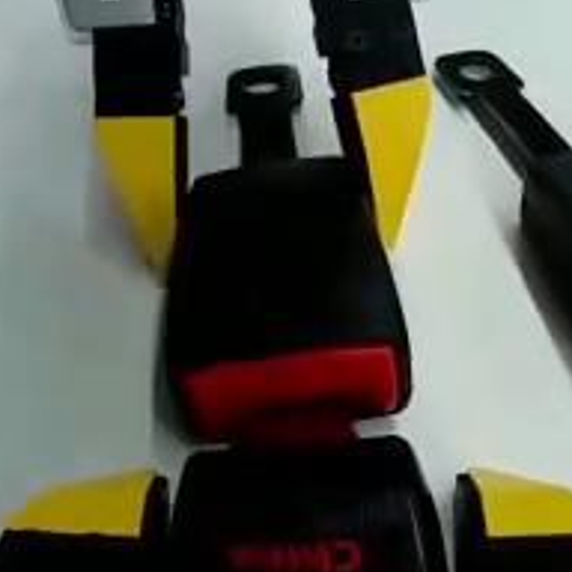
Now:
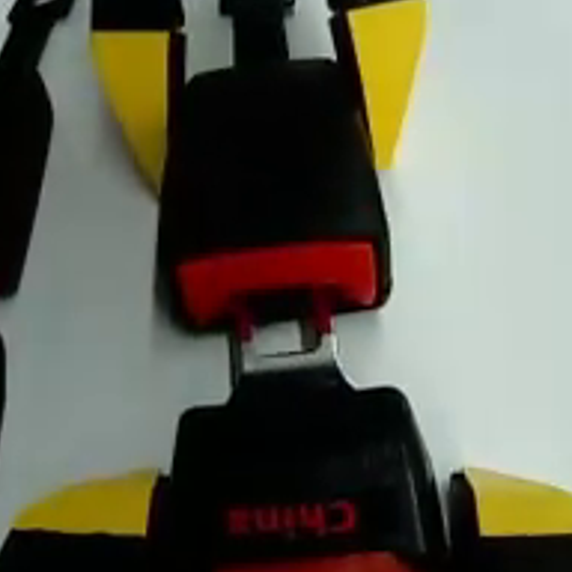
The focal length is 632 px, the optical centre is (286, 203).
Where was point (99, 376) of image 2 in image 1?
hidden
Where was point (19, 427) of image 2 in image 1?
out of view
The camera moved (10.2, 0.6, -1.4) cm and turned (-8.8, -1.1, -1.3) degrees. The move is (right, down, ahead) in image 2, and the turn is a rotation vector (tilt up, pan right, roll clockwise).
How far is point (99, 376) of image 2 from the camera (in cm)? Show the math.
Match in image 1: hidden, so can't triangulate
Depth: about 14.6 cm
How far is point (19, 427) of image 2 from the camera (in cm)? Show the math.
Match in image 1: out of view, so can't triangulate
Depth: about 13.8 cm
